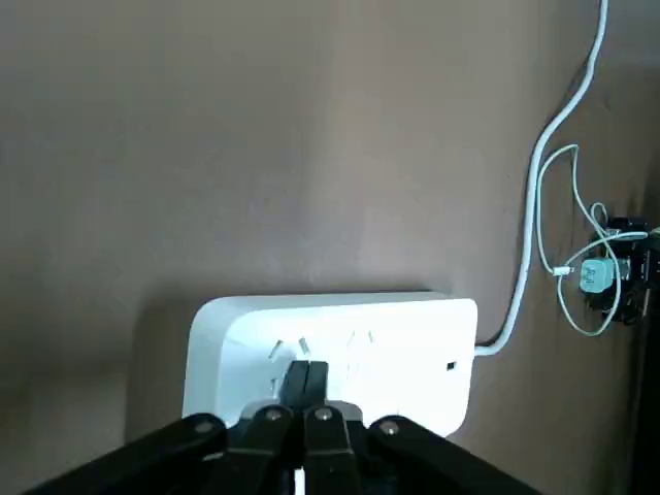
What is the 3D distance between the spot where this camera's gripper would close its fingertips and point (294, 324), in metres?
0.024

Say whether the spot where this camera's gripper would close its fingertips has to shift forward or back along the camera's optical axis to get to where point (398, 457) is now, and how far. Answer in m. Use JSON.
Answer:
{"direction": "back", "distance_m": 0.062}

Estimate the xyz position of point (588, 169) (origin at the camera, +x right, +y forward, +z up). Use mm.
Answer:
(320, 494, 104)

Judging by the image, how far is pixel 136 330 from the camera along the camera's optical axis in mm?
144

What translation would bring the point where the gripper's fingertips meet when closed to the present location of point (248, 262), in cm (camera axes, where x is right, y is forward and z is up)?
(-2.8, 1.8, 4.7)

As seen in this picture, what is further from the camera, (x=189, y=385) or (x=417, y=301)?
(x=417, y=301)

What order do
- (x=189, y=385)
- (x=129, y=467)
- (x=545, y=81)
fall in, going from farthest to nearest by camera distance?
(x=545, y=81) > (x=189, y=385) > (x=129, y=467)

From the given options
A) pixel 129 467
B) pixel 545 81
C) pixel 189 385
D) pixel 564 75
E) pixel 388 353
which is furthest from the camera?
pixel 564 75

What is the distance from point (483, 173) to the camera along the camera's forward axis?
1.024ft

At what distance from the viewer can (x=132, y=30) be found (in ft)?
0.442

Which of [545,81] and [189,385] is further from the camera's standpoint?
[545,81]

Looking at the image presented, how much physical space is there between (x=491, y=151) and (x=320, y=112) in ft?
0.597

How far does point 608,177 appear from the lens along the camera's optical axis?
56.5 cm

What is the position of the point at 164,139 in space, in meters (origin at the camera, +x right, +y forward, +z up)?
(-0.061, 0.145, 0.041)

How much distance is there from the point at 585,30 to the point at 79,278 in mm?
549

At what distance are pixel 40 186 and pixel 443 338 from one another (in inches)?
8.05

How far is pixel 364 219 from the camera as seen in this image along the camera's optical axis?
8.76 inches

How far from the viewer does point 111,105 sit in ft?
0.435

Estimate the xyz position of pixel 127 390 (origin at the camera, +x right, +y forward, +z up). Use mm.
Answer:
(-74, 144, -50)

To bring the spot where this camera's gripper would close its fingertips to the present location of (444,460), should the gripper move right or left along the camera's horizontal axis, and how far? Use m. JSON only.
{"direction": "right", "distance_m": 0.034}

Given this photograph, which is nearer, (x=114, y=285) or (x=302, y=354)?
(x=114, y=285)

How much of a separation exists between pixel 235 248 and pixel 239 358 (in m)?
0.049

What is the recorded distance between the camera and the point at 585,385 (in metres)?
0.580

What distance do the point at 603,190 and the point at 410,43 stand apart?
0.456 m

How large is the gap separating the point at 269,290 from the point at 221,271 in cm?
2.6

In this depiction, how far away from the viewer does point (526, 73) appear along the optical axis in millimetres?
351

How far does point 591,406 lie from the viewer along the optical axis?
61.8cm
